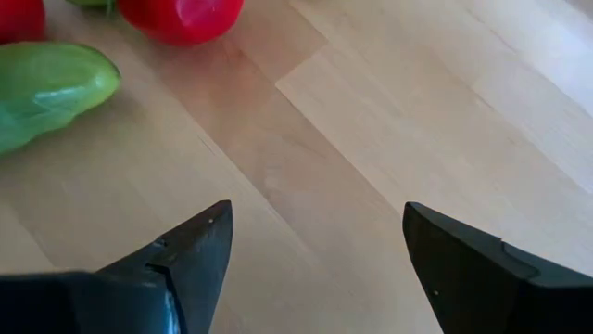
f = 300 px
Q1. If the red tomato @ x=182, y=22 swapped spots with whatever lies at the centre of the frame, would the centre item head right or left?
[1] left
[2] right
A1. [1]

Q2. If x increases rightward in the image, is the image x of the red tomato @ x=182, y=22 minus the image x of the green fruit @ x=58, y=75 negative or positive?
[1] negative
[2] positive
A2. [2]

